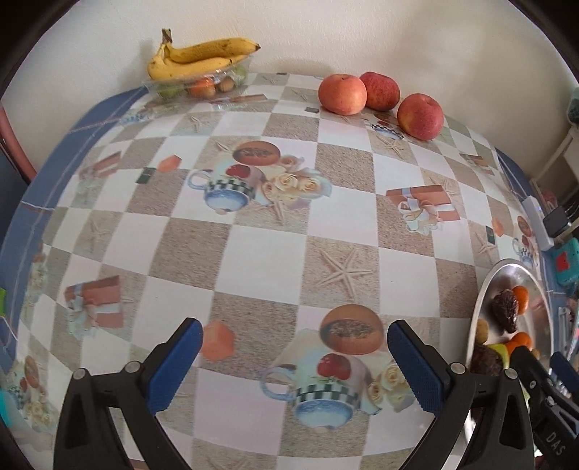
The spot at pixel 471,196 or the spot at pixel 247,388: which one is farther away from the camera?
The spot at pixel 471,196, it's more distant.
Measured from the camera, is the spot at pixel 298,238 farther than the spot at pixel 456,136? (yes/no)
No.
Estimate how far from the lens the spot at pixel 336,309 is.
Approximately 6.4 inches.
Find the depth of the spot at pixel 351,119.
The spot at pixel 351,119 sits about 10.6 inches away.
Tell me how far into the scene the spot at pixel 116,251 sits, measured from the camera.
Roughly 6.5 inches.
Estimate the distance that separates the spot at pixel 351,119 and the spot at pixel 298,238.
roughly 8.5 inches
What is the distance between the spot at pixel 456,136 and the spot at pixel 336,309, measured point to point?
Approximately 16.4 inches.
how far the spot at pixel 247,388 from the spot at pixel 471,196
About 13.2 inches.
